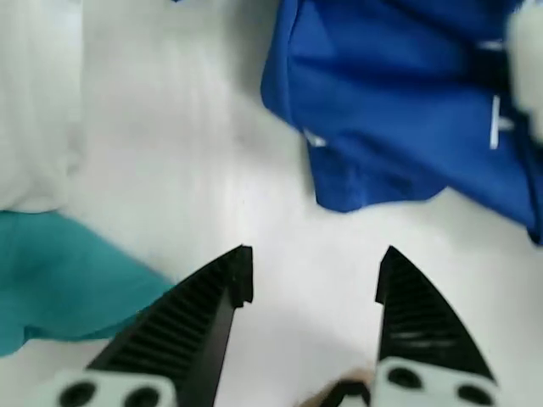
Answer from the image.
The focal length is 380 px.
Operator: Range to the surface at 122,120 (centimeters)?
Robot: 17.4 cm
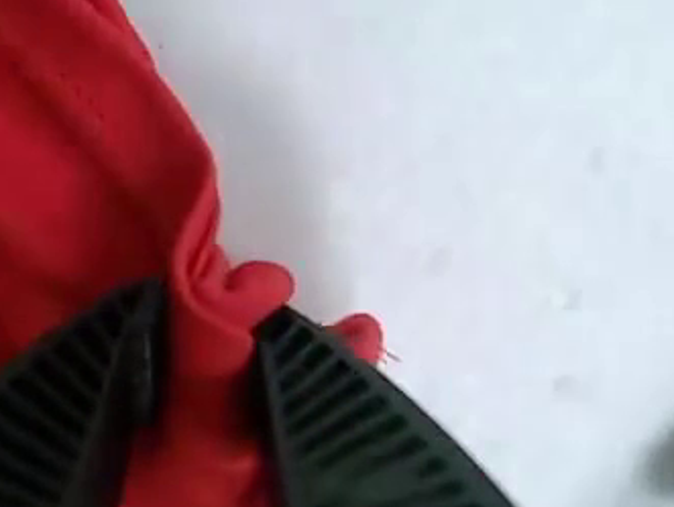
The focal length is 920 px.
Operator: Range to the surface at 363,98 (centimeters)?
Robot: 16.9 cm
